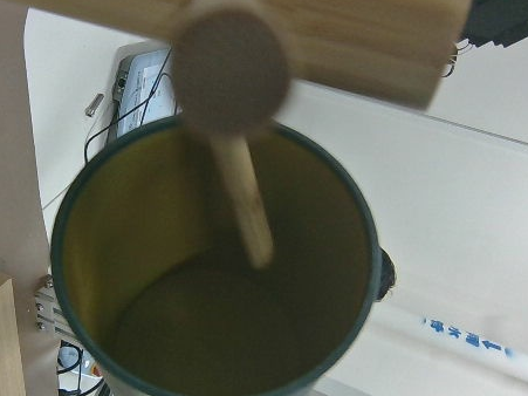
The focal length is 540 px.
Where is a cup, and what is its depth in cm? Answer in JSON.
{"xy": [206, 343], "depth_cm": 17.5}
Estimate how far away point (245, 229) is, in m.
0.158
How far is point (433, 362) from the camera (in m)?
2.459
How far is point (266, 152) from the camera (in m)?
0.140
